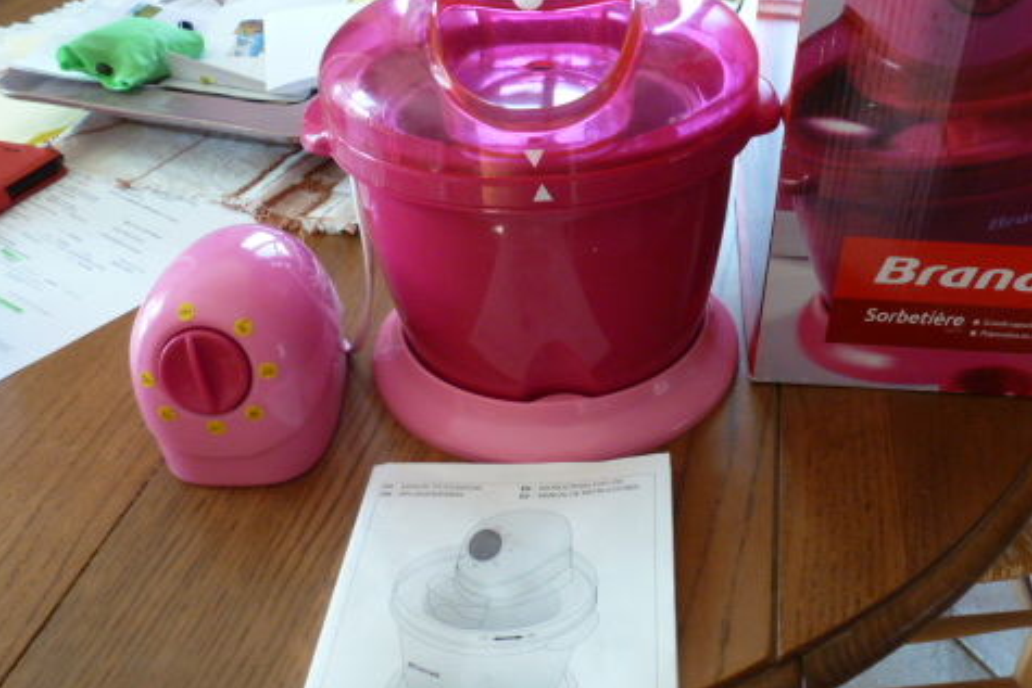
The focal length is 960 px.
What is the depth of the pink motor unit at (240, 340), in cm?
48.9
